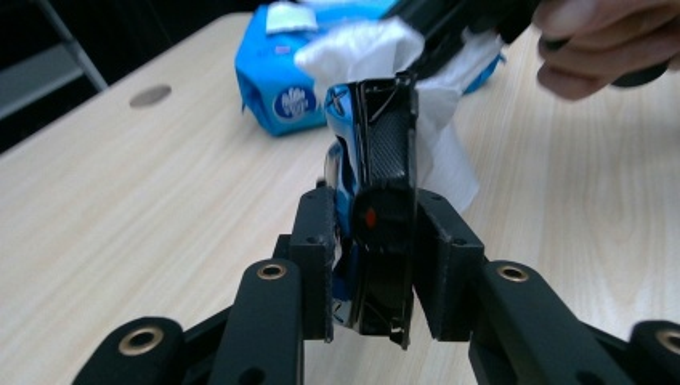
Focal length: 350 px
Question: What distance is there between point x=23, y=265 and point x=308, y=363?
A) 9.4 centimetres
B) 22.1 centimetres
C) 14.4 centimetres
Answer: B)

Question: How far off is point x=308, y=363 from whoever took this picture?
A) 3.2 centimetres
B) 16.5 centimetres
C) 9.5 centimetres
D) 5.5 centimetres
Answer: B)

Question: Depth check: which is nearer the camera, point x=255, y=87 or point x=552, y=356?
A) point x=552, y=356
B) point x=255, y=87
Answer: A)

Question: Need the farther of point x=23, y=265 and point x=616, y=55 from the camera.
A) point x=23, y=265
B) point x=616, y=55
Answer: A)

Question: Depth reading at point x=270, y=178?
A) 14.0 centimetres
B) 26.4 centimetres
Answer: B)

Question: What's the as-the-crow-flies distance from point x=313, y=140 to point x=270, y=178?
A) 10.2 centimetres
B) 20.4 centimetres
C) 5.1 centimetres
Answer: C)

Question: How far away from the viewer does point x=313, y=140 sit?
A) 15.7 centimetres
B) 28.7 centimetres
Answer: B)

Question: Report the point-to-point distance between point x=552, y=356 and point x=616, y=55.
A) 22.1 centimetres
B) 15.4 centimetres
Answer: B)

